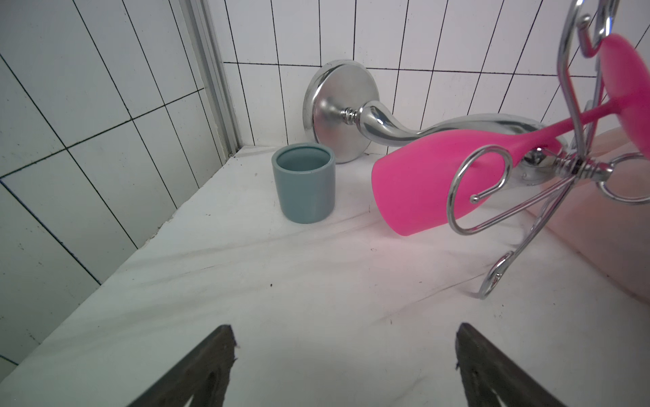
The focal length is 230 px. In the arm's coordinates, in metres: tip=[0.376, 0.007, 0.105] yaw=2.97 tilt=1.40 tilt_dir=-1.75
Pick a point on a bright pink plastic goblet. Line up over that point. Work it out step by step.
Bright pink plastic goblet: at (429, 179)
Going straight down, the gripper lands at: (332, 406)
Error right in the picture ≈ 0.075 m
Error up in the picture ≈ 0.108 m
Picture right, in the arm's axes = (cos(yaw), sin(yaw)) = (cos(2.97), sin(2.97)) = (-0.985, 0.171)
Picture up, in the arm's axes = (-sin(yaw), cos(yaw)) = (-0.171, -0.985)
Move = error right × picture right + error up × picture up = 0.075 × (-0.985, 0.171) + 0.108 × (-0.171, -0.985) = (-0.092, -0.094) m
Goal = tip + move = (0.376, 0.007) + (-0.092, -0.094) = (0.284, -0.087) m
Distance to move = √((-0.092)² + (-0.094)²) = 0.132 m
Lined up before the move (within 0.02 m)? 0.132 ≥ 0.02, so no
